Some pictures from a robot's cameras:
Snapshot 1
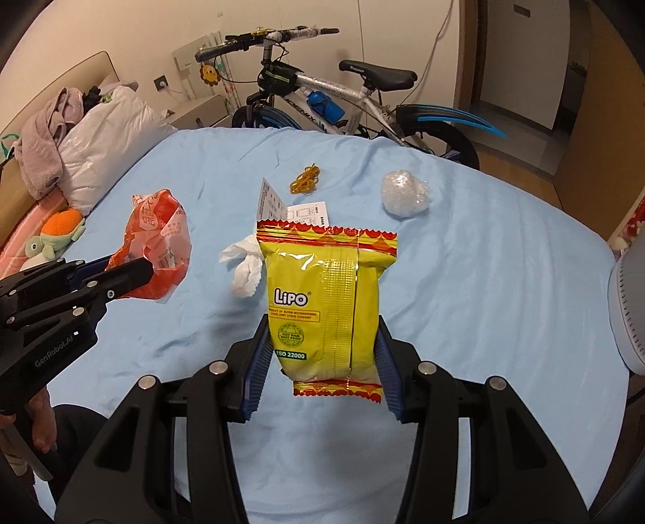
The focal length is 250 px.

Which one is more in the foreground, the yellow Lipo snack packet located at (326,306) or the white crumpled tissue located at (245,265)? It looks like the yellow Lipo snack packet is nearer.
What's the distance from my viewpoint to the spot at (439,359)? Roughly 22.4 centimetres.
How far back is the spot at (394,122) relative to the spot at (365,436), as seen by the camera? It's 53.5 centimetres deeper.
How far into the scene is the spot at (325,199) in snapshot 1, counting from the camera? It's about 38.7 centimetres away.
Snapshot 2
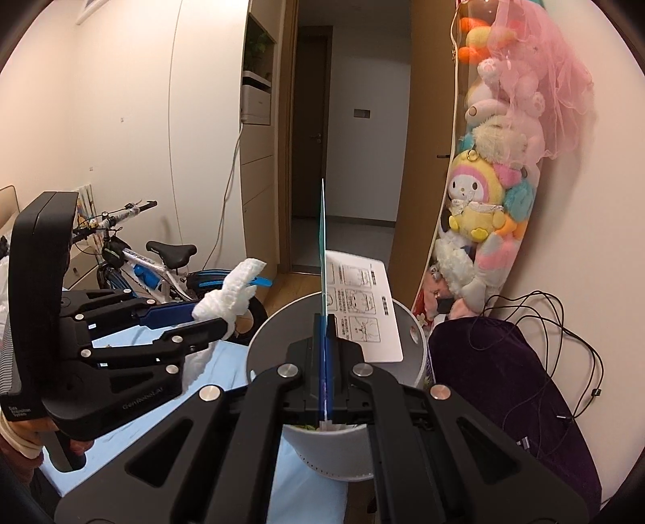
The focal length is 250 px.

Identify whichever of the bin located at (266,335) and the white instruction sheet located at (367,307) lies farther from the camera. The bin is the more distant one.
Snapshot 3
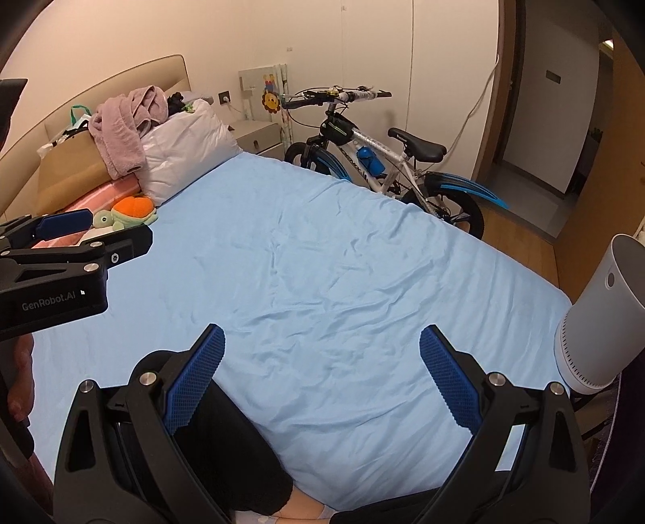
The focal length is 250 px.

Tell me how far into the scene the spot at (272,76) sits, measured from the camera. About 125.5 centimetres.
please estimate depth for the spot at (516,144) The spot at (516,144) sits about 185.5 centimetres away.
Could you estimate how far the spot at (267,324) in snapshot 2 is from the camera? I'd say 33.6 centimetres.
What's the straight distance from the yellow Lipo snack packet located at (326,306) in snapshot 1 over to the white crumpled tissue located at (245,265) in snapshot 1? Close to 22.1 centimetres.
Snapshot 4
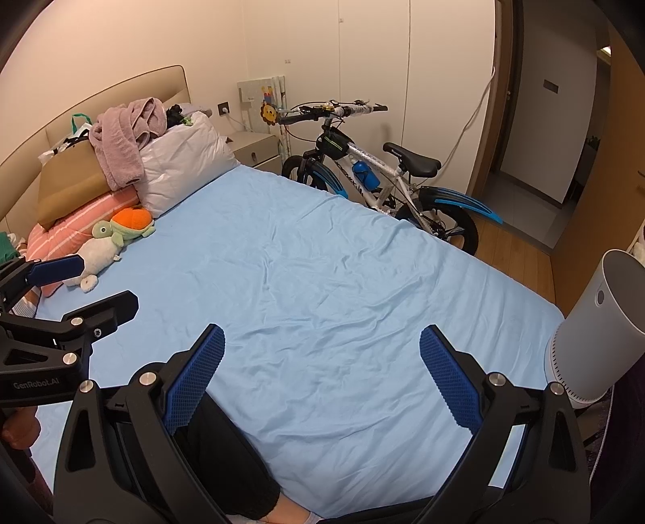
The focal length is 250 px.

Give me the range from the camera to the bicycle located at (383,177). Its depth is about 106.7 centimetres.
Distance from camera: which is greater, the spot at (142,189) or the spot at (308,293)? The spot at (142,189) is the farther one.
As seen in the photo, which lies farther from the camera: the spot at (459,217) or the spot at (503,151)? The spot at (503,151).
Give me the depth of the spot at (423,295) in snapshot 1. Roughly 27.0 centimetres.
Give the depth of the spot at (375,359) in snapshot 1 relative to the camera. Depth: 10.3 centimetres.
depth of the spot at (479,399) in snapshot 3 I'd say 6.2 centimetres.
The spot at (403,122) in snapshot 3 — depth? 109.7 centimetres.
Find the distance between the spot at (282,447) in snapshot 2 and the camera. Looks like 38.6 centimetres.
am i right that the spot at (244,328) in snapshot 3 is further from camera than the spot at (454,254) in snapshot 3 No.
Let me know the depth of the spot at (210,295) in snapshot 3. Roughly 52.1 centimetres from the viewpoint.
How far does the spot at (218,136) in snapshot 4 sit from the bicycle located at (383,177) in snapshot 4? I'd say 78.4 centimetres.
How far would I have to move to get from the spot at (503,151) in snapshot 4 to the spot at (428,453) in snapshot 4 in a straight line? Close to 290.1 centimetres.
